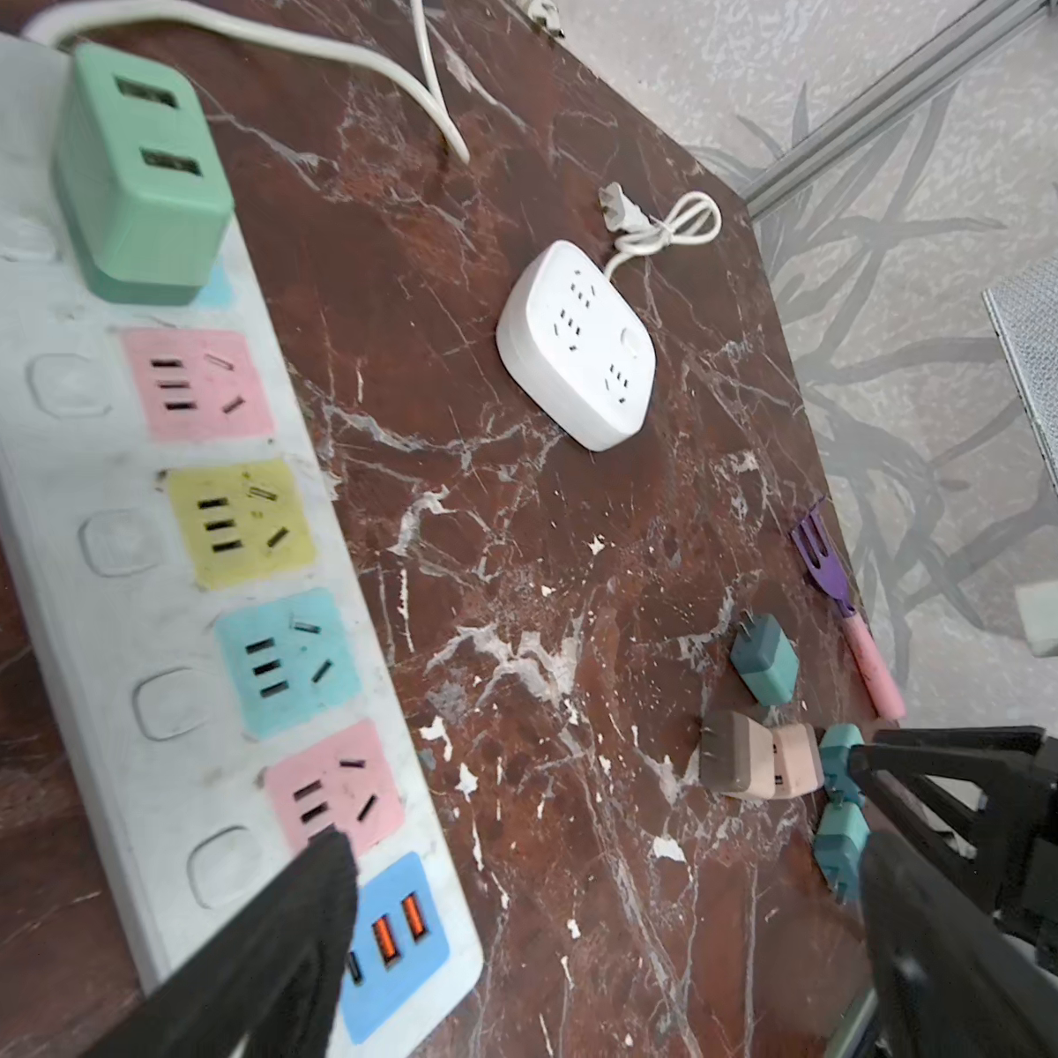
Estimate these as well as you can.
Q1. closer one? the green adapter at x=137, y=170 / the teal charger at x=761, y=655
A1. the green adapter

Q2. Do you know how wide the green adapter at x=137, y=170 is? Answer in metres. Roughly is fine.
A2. approximately 0.05 m

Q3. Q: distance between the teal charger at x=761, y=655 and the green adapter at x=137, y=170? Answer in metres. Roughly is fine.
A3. approximately 0.37 m

